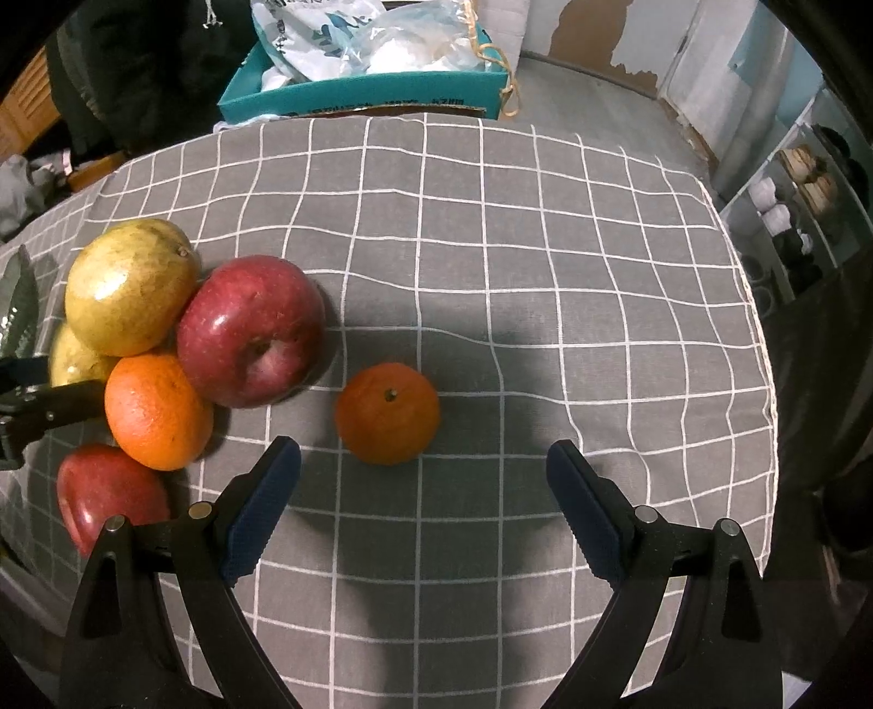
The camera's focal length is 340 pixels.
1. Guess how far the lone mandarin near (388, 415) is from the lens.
12.8 cm
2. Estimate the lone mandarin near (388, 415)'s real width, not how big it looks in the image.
4.2 cm
